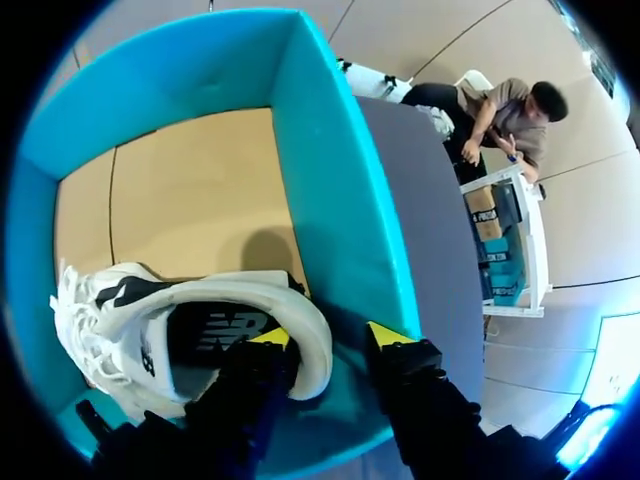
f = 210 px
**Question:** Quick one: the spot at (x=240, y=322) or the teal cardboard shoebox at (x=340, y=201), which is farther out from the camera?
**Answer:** The more distant is the spot at (x=240, y=322).

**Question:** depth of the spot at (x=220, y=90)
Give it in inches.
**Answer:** Somewhere near 5.9 in.

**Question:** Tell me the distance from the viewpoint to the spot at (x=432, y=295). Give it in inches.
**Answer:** Its depth is about 10.8 in.

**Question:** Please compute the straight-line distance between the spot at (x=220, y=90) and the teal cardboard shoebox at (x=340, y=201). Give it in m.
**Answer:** About 0.186 m.

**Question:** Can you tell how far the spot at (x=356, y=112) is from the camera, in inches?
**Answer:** I'd say 3.4 in.

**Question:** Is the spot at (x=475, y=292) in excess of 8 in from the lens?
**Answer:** yes

